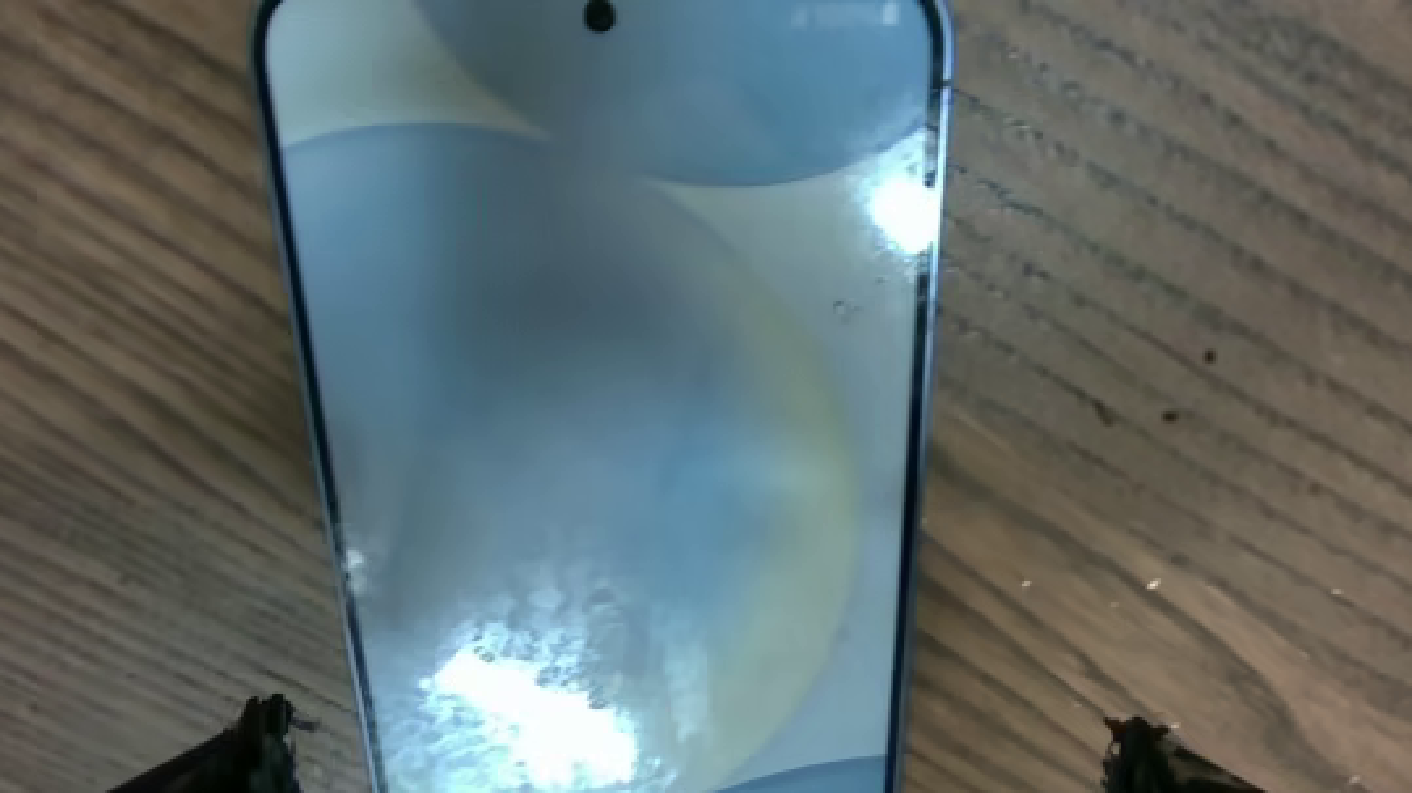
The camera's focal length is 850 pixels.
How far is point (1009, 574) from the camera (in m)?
0.12
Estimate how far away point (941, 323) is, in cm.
11.1
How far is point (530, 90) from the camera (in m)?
0.09
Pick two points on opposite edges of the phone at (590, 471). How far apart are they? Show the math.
Physical size ≈ 7.5 cm
Opposite edges: (320, 471), (920, 471)
Size in the image = 920 - 320 = 600 px
